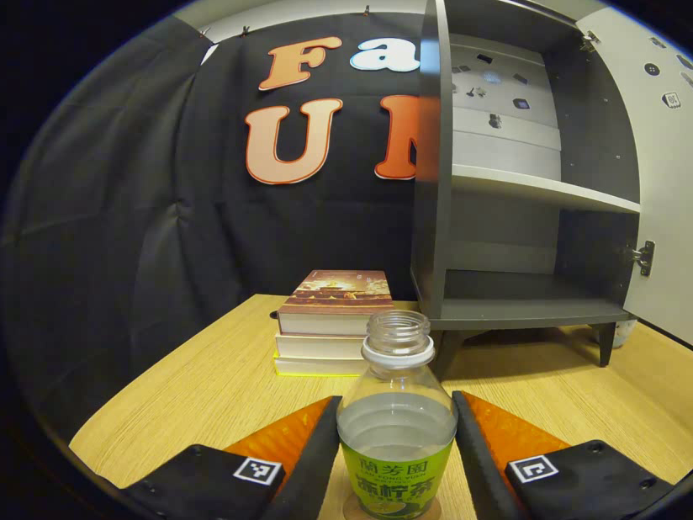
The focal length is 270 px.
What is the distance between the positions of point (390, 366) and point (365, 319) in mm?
297

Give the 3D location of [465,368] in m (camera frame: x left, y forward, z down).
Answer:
(-0.194, 0.385, 0.207)

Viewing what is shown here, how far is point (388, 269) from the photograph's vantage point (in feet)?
2.494

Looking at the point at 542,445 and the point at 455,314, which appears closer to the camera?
the point at 542,445

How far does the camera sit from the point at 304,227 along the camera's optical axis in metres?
0.791

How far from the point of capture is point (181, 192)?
77.9cm

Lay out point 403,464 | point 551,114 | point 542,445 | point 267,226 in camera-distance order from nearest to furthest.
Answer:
point 542,445 → point 403,464 → point 551,114 → point 267,226

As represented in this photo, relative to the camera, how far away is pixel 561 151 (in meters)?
0.473

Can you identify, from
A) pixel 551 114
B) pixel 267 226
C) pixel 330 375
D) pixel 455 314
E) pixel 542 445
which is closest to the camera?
pixel 542 445

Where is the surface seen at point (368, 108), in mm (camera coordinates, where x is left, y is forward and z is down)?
(-44, 702, -524)

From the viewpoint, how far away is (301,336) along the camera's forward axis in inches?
15.81

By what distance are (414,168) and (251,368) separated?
0.668m

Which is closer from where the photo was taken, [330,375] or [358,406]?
[358,406]

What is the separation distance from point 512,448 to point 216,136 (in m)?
1.072

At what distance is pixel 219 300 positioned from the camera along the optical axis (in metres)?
0.911

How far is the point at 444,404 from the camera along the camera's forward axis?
102 millimetres

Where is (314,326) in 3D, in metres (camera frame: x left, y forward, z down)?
(0.051, 0.401, 0.114)

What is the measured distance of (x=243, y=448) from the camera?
0.265 ft

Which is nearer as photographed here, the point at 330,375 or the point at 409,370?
the point at 409,370

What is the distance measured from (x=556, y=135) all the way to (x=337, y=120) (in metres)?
0.625

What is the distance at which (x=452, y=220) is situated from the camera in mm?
554

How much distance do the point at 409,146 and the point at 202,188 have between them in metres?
0.695

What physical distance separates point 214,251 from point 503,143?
3.108 ft
